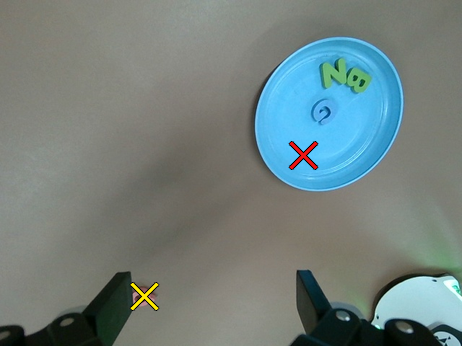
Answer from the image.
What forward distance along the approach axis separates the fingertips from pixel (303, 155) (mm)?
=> 233 mm
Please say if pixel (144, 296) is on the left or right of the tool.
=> left
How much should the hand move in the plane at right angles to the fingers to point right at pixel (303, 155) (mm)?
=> 112 mm right; 59 mm up
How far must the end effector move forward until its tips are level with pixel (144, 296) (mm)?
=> 275 mm
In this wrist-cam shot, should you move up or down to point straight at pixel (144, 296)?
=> down
